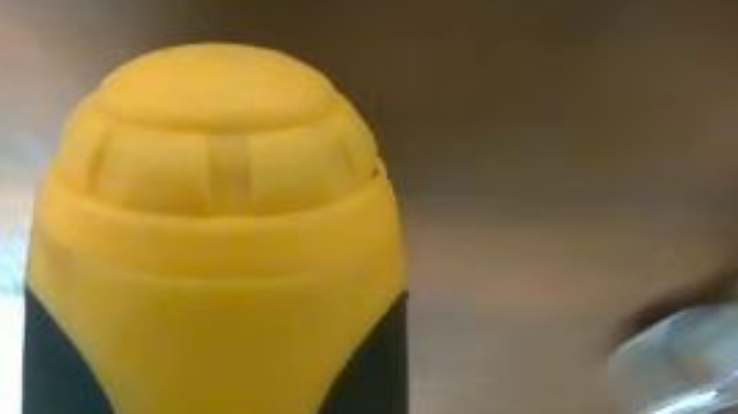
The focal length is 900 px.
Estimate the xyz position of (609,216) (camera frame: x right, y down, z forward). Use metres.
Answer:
(0.037, 0.002, 0.151)

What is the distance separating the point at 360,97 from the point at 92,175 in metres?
0.082

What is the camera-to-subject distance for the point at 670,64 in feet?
0.486

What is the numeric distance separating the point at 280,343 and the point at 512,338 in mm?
98

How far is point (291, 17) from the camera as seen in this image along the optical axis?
0.137 meters

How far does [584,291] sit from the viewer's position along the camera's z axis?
0.153 metres

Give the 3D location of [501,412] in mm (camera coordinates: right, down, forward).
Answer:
(22, 35, 156)

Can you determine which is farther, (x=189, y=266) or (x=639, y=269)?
(x=639, y=269)

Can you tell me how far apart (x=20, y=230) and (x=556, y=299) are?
0.287 feet

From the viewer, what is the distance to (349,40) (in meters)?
0.139

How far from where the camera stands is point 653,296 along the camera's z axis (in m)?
0.156

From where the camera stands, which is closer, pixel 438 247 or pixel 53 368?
pixel 53 368

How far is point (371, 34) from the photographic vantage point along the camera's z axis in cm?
14.0

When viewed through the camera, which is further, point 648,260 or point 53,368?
point 648,260

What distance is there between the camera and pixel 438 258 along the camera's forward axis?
0.148 m

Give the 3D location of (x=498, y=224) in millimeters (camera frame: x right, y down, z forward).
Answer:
(20, 3, 149)

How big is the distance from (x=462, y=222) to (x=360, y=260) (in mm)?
85

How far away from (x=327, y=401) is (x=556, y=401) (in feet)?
0.336

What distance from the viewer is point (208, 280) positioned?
59 millimetres

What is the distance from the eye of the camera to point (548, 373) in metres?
0.156
